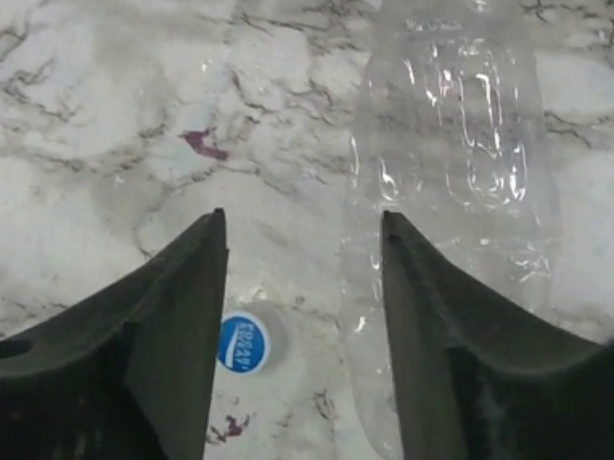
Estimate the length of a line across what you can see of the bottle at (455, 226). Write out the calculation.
Real size: about 9.0 cm
Edge pixels: (344, 226), (558, 226)
Size in pixels = 558 - 344 = 214 px
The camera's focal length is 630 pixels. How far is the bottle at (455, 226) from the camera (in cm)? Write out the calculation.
Depth = focal length * real size / size in pixels = 630 * 9.0 / 214 = 26.5 cm
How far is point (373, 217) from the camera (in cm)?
27.8
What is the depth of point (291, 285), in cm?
28.7
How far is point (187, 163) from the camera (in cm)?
30.8
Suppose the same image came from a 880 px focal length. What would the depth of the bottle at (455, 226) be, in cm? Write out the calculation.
Depth = focal length * real size / size in pixels = 880 * 9.0 / 214 = 37.0 cm
